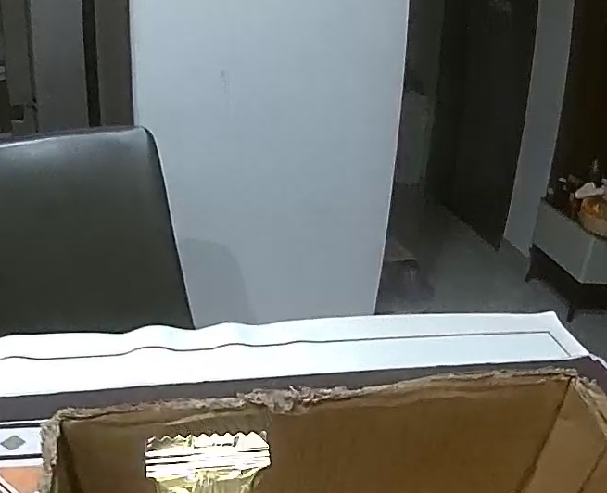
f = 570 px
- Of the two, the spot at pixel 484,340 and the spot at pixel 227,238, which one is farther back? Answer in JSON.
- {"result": "spot at pixel 227,238"}
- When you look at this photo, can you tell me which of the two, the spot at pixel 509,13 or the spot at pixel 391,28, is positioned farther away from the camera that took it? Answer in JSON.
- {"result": "spot at pixel 509,13"}
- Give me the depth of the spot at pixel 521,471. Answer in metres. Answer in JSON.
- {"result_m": 0.3}
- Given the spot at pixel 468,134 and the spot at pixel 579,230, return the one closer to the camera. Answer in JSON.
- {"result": "spot at pixel 579,230"}
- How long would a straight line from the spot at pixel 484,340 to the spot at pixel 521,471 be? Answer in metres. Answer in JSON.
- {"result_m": 0.3}
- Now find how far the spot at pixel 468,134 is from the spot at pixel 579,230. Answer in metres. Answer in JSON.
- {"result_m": 1.2}
